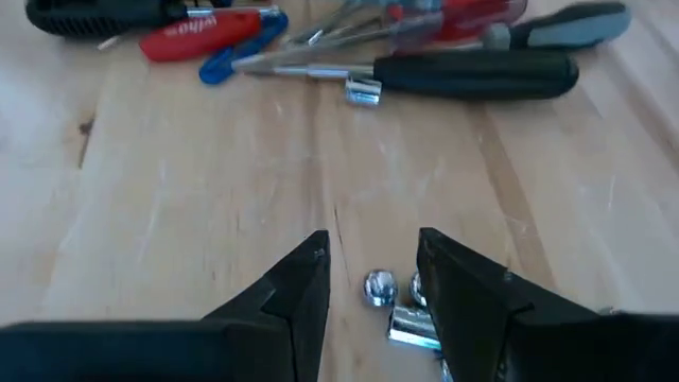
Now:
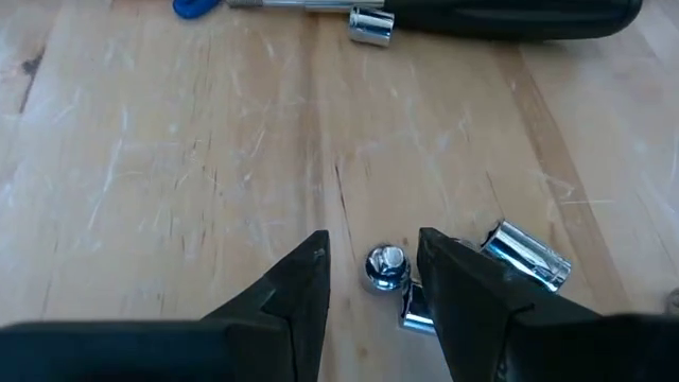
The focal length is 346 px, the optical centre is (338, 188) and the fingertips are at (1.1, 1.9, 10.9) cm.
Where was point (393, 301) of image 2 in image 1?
[384, 317]
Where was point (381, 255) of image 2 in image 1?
[375, 278]
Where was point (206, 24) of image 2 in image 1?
[226, 90]
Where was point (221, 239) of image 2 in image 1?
[244, 272]
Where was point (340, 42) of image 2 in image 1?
[337, 105]
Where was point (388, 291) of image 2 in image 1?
[382, 306]
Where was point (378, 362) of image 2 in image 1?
[372, 370]
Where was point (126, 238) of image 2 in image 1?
[168, 271]
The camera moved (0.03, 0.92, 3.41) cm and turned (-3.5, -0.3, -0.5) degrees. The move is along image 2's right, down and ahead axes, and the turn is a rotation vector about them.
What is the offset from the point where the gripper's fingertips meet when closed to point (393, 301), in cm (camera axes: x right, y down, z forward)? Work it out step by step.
Same point in image 1: (384, 317)
Lens distortion: small
Without the rotation = (384, 317) rotated by (3.5, 0.3, 0.5) degrees = (384, 294)
Parallax in x = 384 - 393 = -9 px, too small to triangulate
Depth ≈ 11.9 cm
Right of the camera = (x - centre x) * depth / focal length = (393 - 338) * 11.9 / 346 = 1.9 cm
Down from the camera = (y - centre y) * depth / focal length = (301 - 188) * 11.9 / 346 = 3.9 cm
Offset = (right, down, depth) - fingertips = (1.9, 3.9, 11.9) - (1.1, 1.9, 10.9) = (0.8, 2.0, 1.0) cm
Between the fingers? no
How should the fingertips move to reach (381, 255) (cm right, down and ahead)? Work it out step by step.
Same point in image 1: (375, 278)
Lens distortion: small
Without the rotation = (375, 278) rotated by (3.5, 0.3, 0.5) degrees = (376, 256)
Parallax in x = 376 - 381 = -5 px, too small to triangulate
Depth ≈ 11.6 cm
Right of the camera = (x - centre x) * depth / focal length = (381 - 338) * 11.6 / 346 = 1.4 cm
Down from the camera = (y - centre y) * depth / focal length = (255 - 188) * 11.6 / 346 = 2.2 cm
Offset = (right, down, depth) - fingertips = (1.4, 2.2, 11.6) - (1.1, 1.9, 10.9) = (0.3, 0.3, 0.7) cm
Between the fingers? maybe
